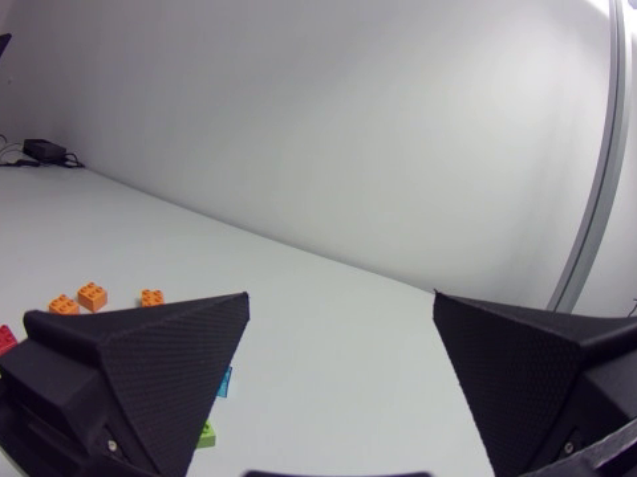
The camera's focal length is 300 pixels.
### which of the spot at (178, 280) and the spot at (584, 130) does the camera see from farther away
spot at (584, 130)

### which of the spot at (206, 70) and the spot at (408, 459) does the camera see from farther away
spot at (206, 70)

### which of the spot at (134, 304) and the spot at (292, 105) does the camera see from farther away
spot at (292, 105)

